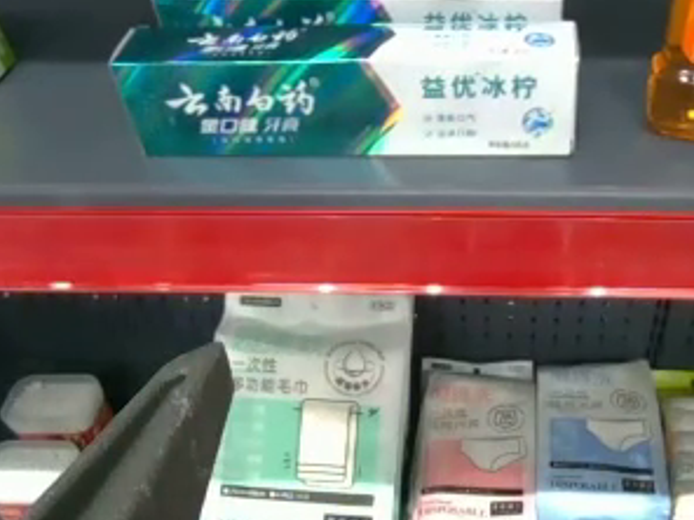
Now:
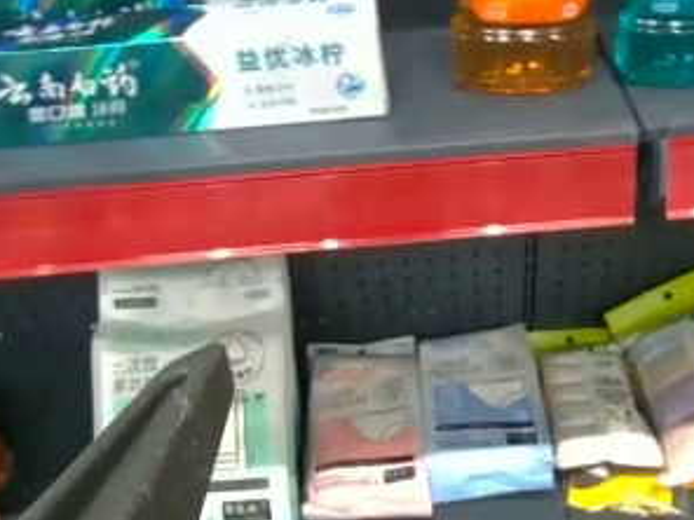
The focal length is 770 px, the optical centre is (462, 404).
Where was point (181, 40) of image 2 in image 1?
[367, 62]
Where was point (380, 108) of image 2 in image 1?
[565, 148]
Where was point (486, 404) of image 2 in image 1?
[604, 444]
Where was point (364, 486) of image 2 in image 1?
[469, 515]
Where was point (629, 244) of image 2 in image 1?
out of view
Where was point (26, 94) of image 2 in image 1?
[202, 105]
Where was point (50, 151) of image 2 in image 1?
[217, 163]
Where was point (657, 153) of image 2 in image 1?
out of view
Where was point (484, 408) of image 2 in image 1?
[601, 449]
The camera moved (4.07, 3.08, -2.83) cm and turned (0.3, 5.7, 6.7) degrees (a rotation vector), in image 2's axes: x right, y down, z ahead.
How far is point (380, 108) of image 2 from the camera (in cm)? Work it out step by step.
Match in image 1: (565, 148)
Lens distortion: small
Without the rotation = (565, 148) rotated by (-0.3, -5.7, -6.7) degrees = (458, 148)
Shift in x = 458 - 380 = 78 px
Pixels from centre = 458 - 462 = -4 px
Depth = (focal length * move right - pixels from centre * move ahead) / shift = (770 * 4.07 - (-4) * (-2.83)) / 78 = (3133.9 - 11.32) / 78 = 3122.58 / 78 = 40.0 cm
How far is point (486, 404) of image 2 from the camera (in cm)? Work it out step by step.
Match in image 1: (604, 444)
Lens distortion: small
Without the rotation = (604, 444) rotated by (-0.3, -5.7, -6.7) degrees = (530, 435)
Shift in x = 530 - 486 = 44 px
Pixels from centre = 530 - 462 = 68 px
Depth = (focal length * move right - pixels from centre * move ahead) / shift = (770 * 4.07 - 68 * (-2.83)) / 44 = (3133.9 - (-192.44)) / 44 = 3326.34 / 44 = 75.6 cm
